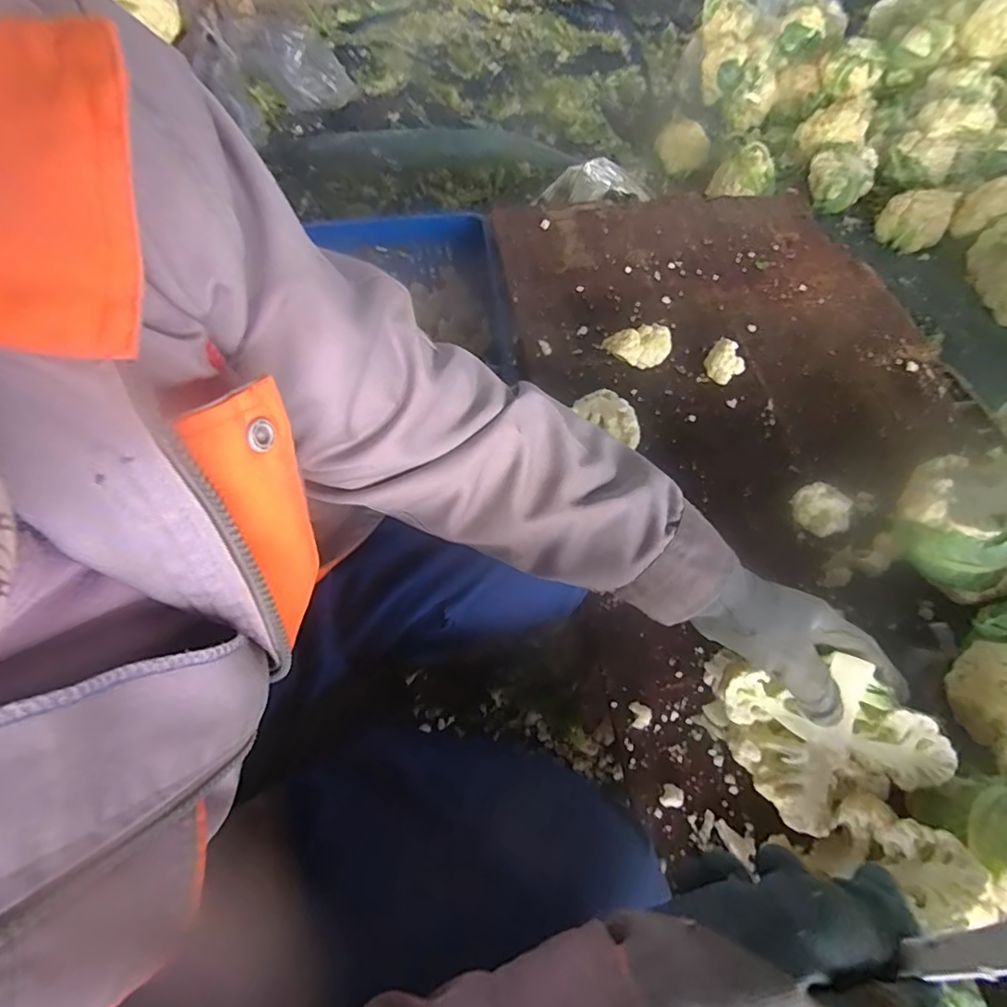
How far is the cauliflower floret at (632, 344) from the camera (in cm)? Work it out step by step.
Opposite edges: (601, 348), (671, 332)
Actual size ≈ 8.4 cm
Size in the image = √((671 − 601)² + (348 − 332)²) = 72 px
Focal length ≈ 530 px
Depth = focal length × actual size ÷ size in the image = 530 × 8.4 ÷ 72 = 61.8 cm
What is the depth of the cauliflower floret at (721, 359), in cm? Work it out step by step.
Opposite edges: (704, 372), (738, 347)
Actual size ≈ 5.0 cm
Size in the image = √((738 − 704)² + (372 − 347)²) = 42 px
Depth = focal length × actual size ÷ size in the image = 530 × 5.0 ÷ 42 = 63.1 cm
